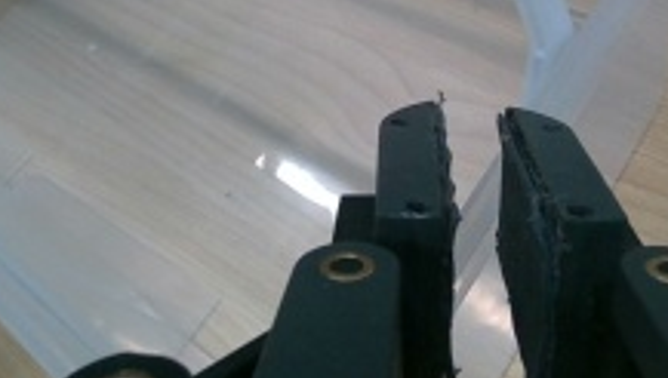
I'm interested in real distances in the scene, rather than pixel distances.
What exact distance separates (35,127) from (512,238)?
26.8cm

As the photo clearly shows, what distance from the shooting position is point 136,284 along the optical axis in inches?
9.89

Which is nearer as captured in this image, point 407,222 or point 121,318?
point 407,222

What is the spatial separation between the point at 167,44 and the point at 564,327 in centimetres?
26.5

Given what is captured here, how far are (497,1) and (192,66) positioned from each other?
133mm

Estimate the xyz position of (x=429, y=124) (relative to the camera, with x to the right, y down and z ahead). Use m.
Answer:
(0.015, -0.010, 0.101)

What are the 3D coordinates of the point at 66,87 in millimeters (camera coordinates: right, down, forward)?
(-120, -47, 314)

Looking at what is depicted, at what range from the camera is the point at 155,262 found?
0.25 metres

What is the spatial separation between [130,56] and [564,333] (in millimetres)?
273

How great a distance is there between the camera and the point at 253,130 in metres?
0.27

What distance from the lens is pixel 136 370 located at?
0.06 meters

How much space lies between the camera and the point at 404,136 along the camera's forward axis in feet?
0.32

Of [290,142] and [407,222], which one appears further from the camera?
[290,142]

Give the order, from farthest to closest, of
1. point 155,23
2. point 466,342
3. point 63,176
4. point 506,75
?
point 155,23 → point 63,176 → point 506,75 → point 466,342

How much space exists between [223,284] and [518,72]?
0.13 metres

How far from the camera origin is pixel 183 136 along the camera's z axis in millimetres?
277

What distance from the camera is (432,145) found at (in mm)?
93

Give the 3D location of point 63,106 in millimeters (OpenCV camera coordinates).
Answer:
(-119, -38, 309)

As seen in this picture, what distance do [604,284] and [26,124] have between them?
29.2cm

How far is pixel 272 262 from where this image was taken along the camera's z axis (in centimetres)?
23.6

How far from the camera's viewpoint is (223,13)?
0.999ft

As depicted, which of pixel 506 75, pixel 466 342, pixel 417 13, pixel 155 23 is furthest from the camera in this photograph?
pixel 155 23

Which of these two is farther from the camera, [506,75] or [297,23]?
[297,23]
